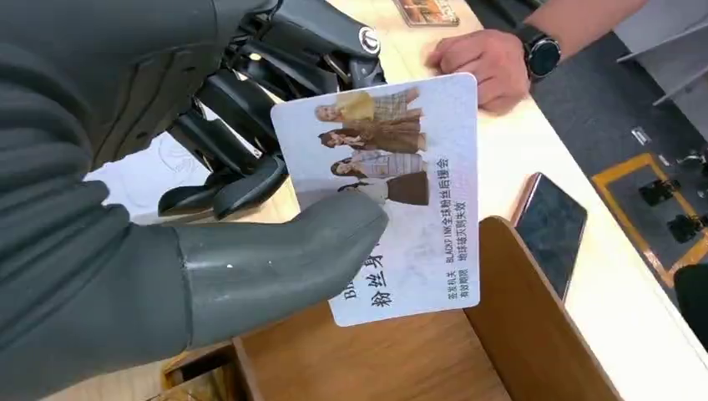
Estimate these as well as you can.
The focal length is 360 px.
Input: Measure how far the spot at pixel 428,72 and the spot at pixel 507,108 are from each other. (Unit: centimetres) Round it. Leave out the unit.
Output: 11
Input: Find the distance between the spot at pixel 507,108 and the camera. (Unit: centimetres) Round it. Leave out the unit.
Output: 45
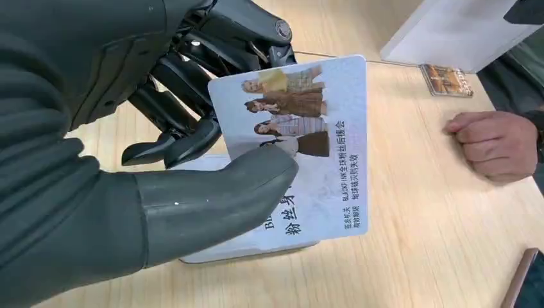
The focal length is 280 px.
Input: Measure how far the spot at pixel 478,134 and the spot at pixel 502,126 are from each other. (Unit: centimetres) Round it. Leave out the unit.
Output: 3
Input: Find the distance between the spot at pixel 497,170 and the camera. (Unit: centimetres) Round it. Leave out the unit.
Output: 38
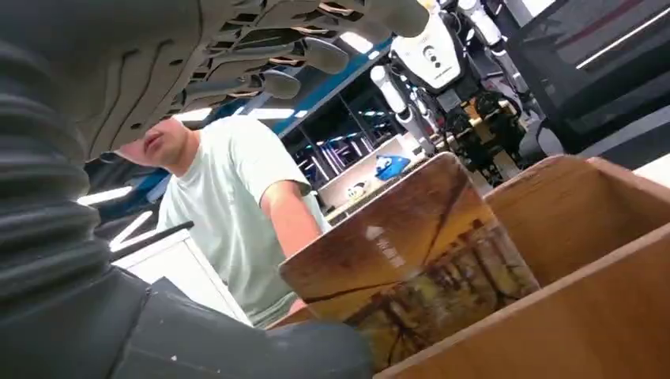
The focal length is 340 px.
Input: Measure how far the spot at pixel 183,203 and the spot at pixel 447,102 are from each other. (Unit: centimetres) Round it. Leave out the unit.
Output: 147
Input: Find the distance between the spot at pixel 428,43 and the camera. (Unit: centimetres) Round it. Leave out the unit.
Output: 176
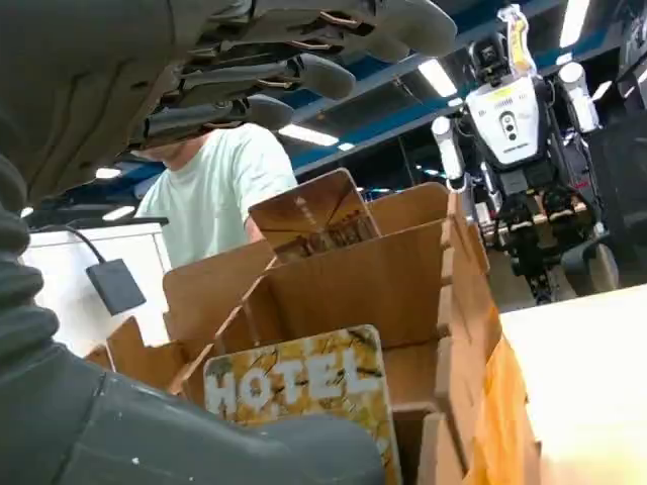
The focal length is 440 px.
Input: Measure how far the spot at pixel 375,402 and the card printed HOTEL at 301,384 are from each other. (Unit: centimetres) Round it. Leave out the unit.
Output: 2
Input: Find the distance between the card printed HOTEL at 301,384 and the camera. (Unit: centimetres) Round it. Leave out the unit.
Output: 12
